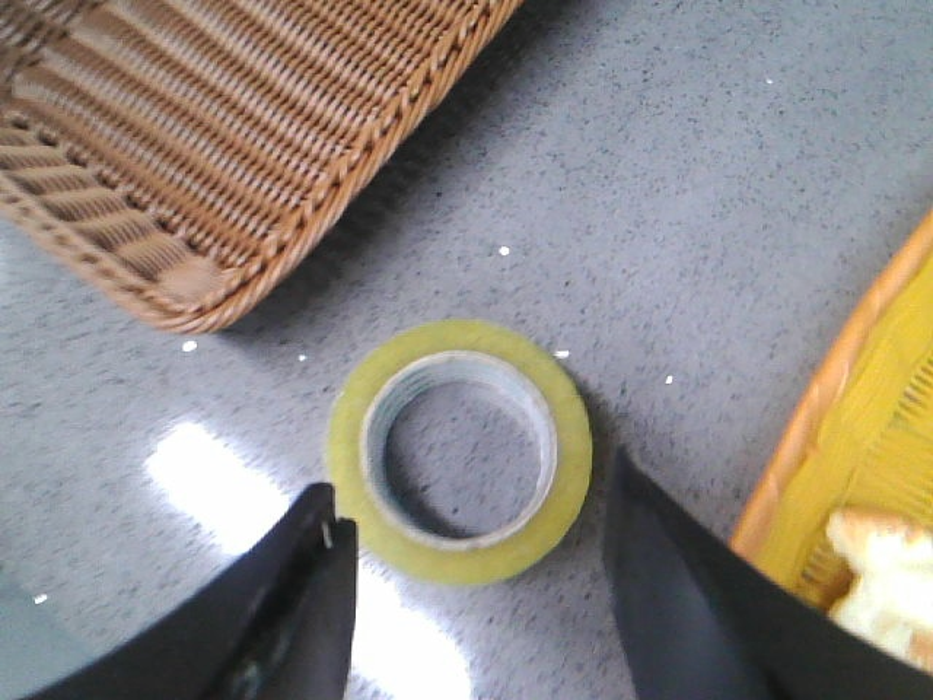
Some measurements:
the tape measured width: 10.9 cm.
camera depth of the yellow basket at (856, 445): 31.3 cm.
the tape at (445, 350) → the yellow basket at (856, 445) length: 18.2 cm.
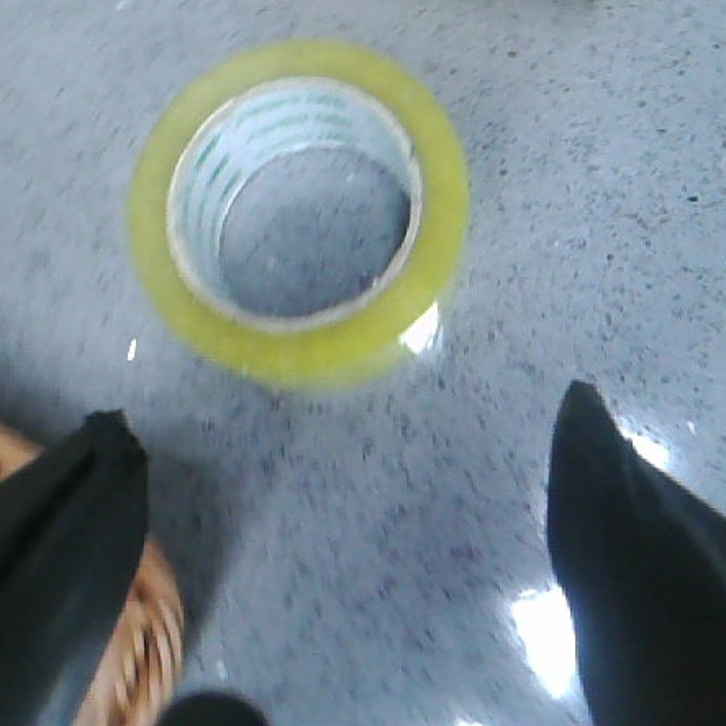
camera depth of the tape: 27.2 cm.
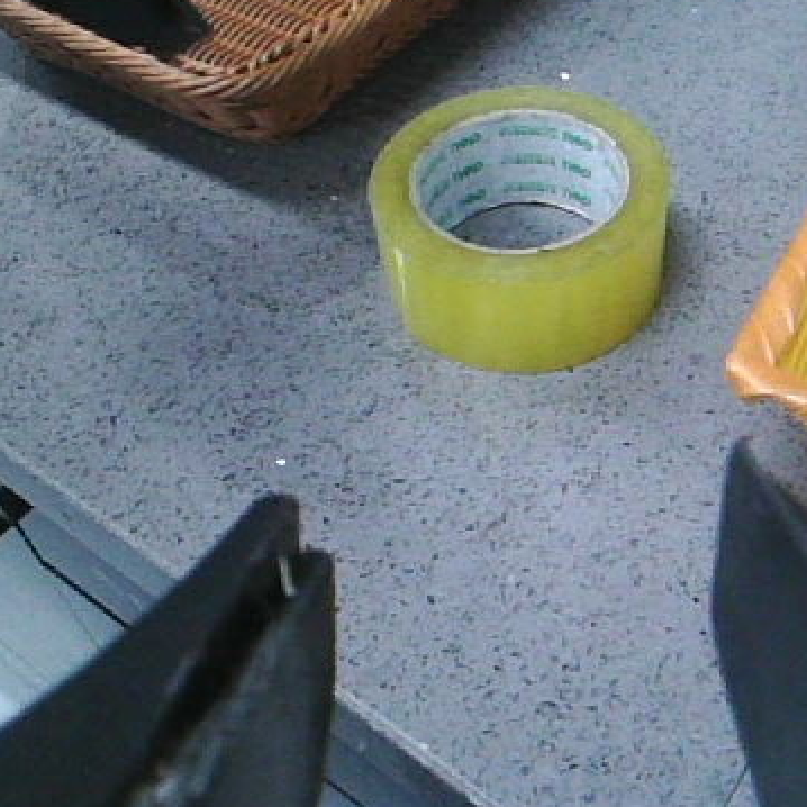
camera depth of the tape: 38.1 cm.
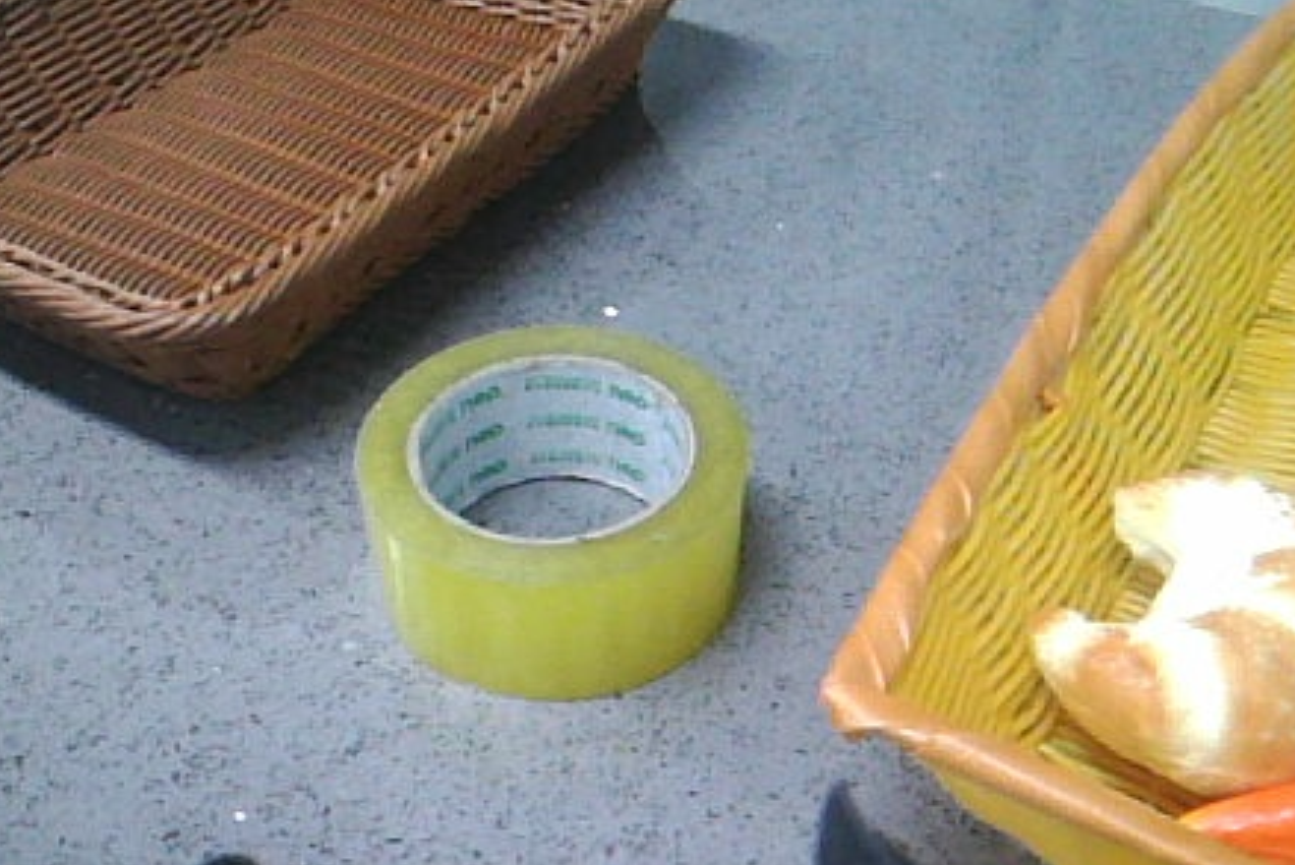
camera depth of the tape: 38.2 cm.
